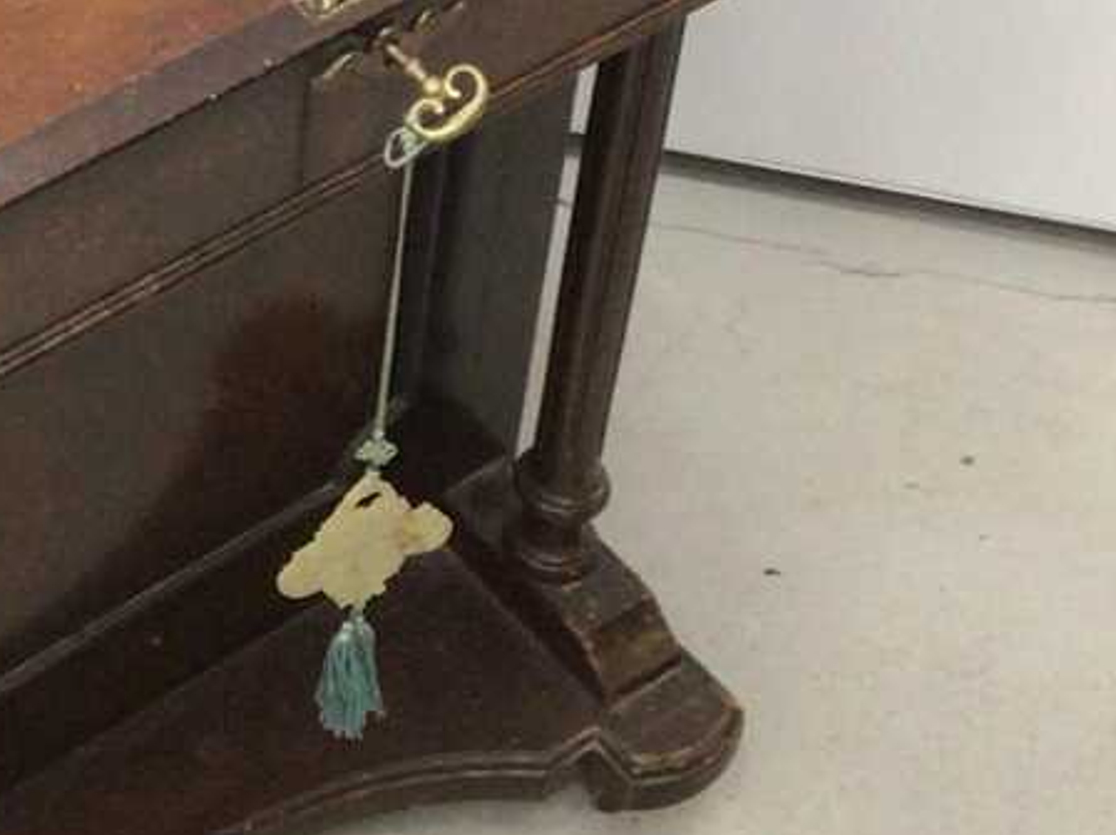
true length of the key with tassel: 25 centimetres
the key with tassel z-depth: 188 centimetres
